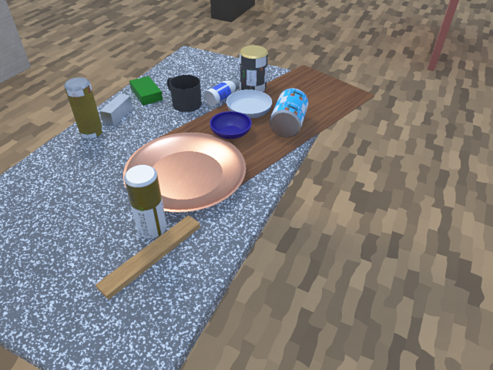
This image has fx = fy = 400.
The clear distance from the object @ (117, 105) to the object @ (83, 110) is 1.6 centimetres.
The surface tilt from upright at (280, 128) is 0 deg.
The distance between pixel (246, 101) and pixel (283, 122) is 17.8 centimetres.
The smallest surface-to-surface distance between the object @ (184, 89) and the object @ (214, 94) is 0.8 centimetres.
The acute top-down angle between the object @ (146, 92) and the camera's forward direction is 31 deg.
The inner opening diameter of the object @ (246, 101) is 11.3 centimetres.
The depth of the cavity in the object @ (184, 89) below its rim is 5.7 centimetres.
